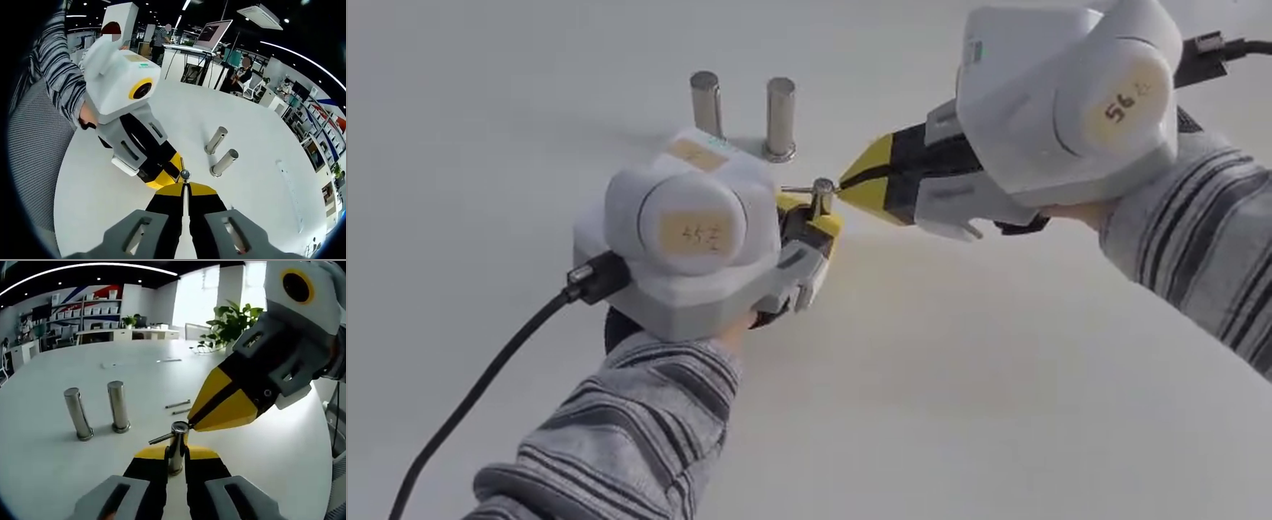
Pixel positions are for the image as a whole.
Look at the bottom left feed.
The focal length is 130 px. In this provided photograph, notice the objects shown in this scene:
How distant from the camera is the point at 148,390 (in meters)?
0.27

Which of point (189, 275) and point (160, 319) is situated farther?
point (160, 319)

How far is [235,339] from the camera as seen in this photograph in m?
0.64

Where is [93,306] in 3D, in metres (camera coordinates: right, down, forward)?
(-2.785, -2.904, 3.416)

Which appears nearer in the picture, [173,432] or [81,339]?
[173,432]

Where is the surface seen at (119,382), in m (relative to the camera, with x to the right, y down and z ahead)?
(-0.062, -0.008, 0.147)

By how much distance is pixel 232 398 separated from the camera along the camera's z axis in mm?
87

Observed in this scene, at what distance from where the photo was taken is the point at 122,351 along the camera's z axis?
1.929 feet

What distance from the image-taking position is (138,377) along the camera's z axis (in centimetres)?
32.6

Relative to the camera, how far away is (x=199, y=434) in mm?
175

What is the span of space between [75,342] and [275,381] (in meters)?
4.66

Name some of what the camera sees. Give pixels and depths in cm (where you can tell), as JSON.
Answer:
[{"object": "short metal pin", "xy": [179, 444], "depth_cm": 10.0}, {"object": "thin cotter pin", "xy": [160, 437]}]

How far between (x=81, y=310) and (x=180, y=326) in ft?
11.31

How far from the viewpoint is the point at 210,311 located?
2801 millimetres

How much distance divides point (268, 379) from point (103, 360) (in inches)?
18.91

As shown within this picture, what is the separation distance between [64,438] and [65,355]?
0.56 metres

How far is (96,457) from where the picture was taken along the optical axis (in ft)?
0.40

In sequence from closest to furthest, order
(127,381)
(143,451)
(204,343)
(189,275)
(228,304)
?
(143,451), (127,381), (204,343), (228,304), (189,275)
